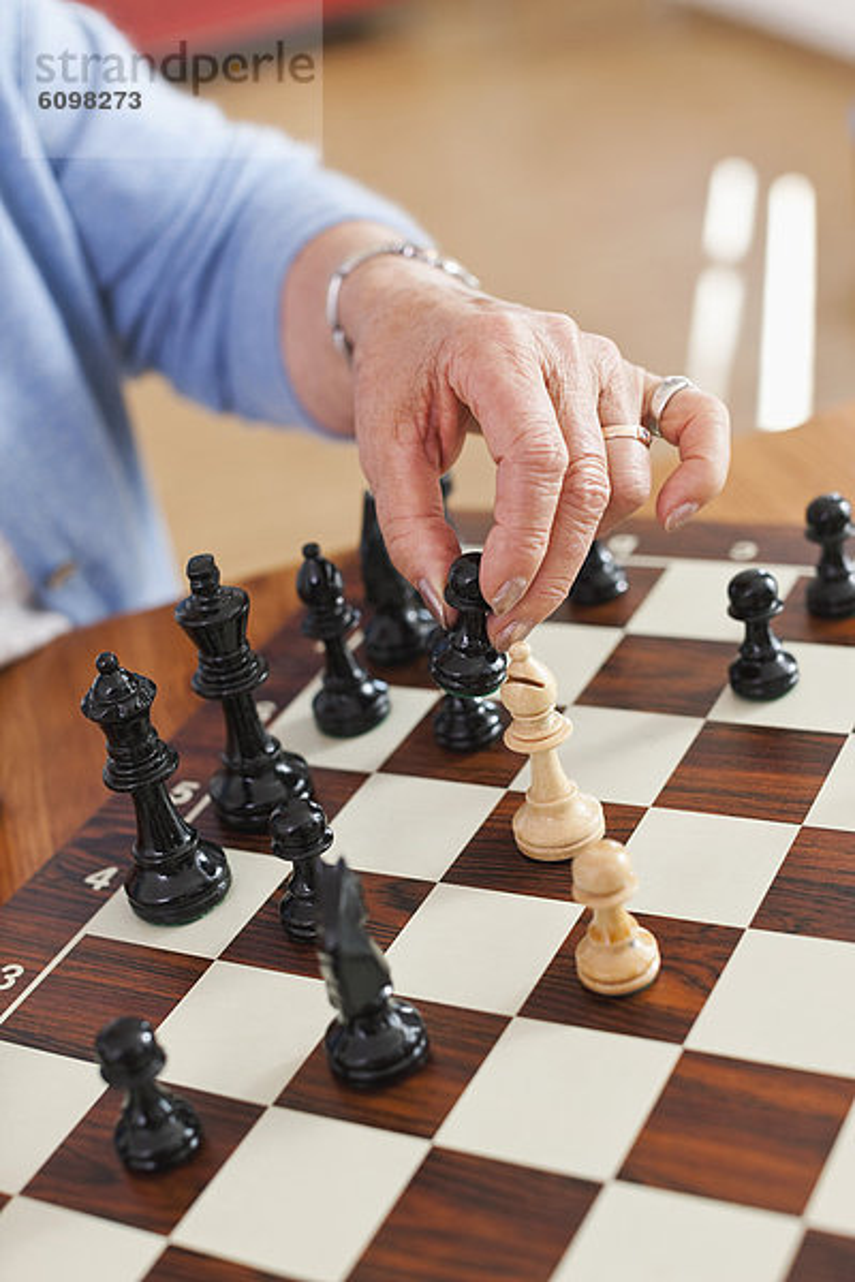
the point at (99, 458) depth estimate	38.2 inches
the black chess piece at (234, 689) depth estimate	28.4 inches
the point at (195, 157) depth estimate	37.3 inches
the silver bracelet at (377, 255) depth estimate	33.9 inches
the point at (63, 184) depth estimate	37.2 inches
the point at (152, 783) depth estimate	27.0 inches
point-to-point distance the silver bracelet at (377, 255)–the black chess piece at (234, 689)	8.4 inches
